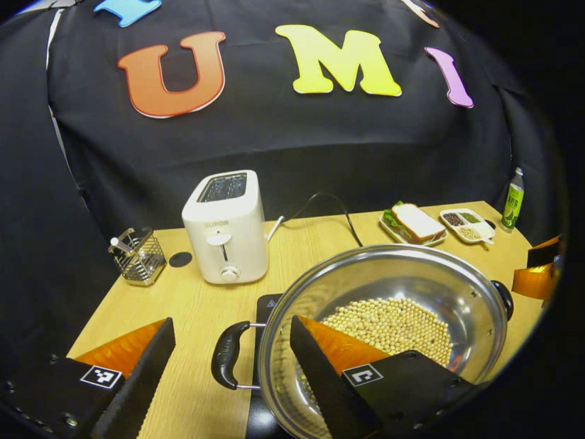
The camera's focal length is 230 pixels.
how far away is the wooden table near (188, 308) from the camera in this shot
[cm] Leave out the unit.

30.4

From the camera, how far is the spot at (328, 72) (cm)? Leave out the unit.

49.0

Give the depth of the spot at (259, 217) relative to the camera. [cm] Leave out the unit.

33.2

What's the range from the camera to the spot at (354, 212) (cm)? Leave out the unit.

66.2

